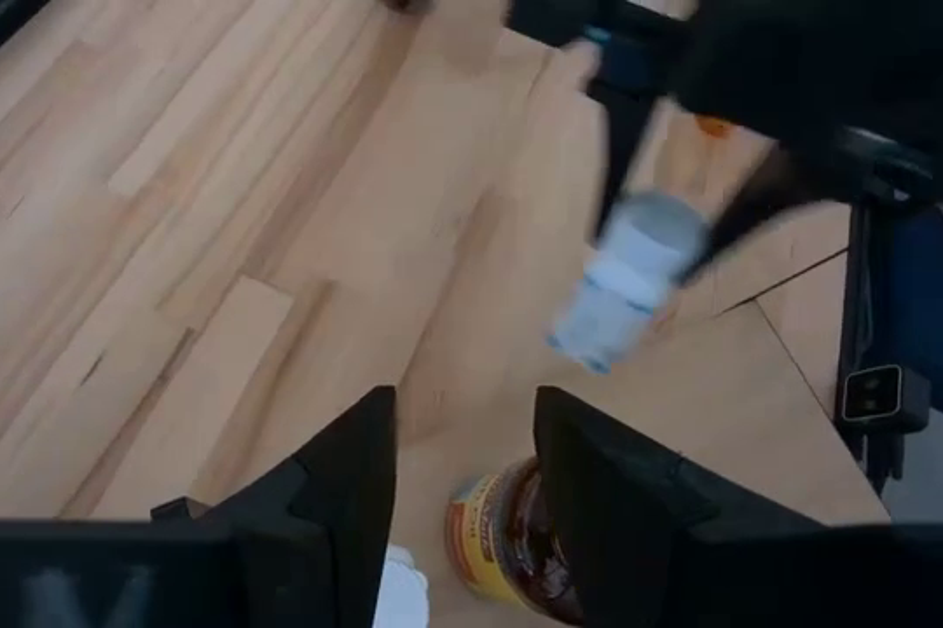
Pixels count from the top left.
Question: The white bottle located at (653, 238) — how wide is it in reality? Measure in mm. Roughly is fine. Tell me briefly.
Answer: Approximately 38 mm.

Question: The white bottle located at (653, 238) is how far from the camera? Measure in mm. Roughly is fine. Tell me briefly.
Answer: Estimated at 237 mm.

